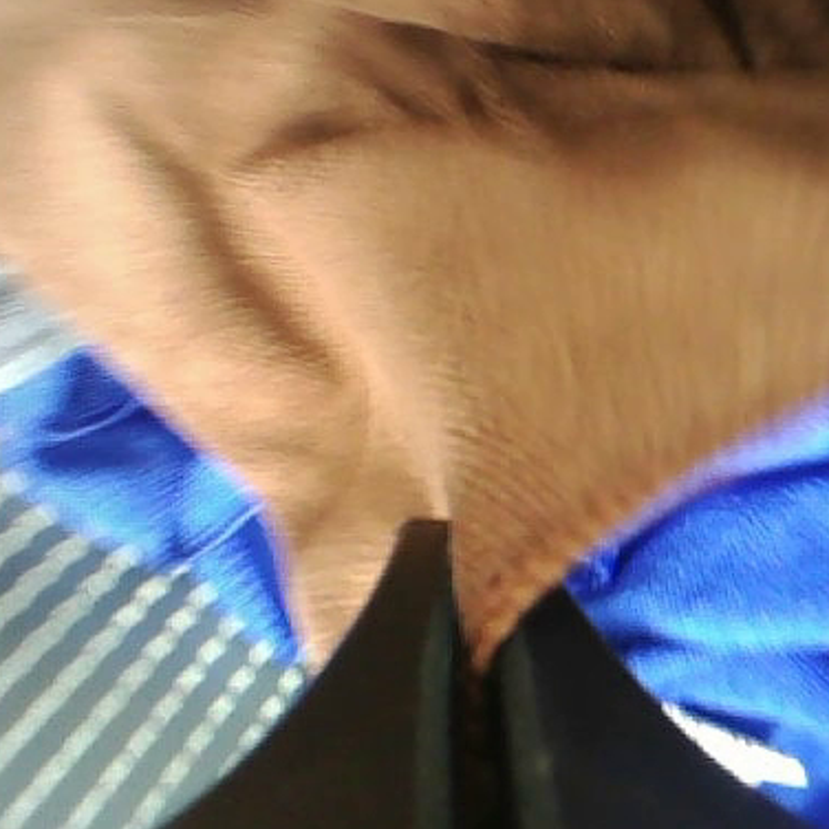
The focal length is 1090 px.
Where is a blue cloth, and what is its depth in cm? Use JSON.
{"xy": [95, 455], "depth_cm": 26.1}
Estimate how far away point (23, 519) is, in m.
0.255
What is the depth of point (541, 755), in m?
0.073
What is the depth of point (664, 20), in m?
0.184
